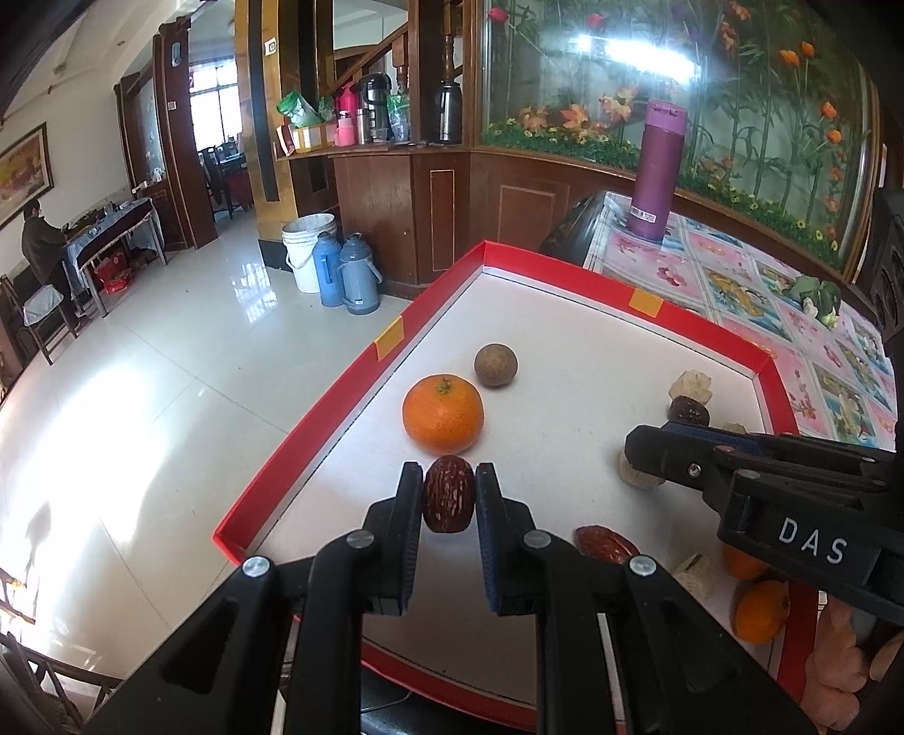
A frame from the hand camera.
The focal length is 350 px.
Operator: If a laser pointer's dot moved from the purple flask to the wrinkled red date on a screen displaying this picture, would it travel right or left?
Robot: left
Operator: Is it false that the purple flask sits left of the photo's centre?
Robot: yes
Operator: If the two were slid sideways, each keeping its distance from the camera, until they overlapped in the picture, which of the purple flask or the brown round fruit at (496, 365) would be on top?
Robot: the brown round fruit
Operator: In a nearest-first ordering of the purple flask and the brown round fruit at (496, 365) by distance from the camera, would placing the brown round fruit at (496, 365) first be wrong or correct?
Robot: correct
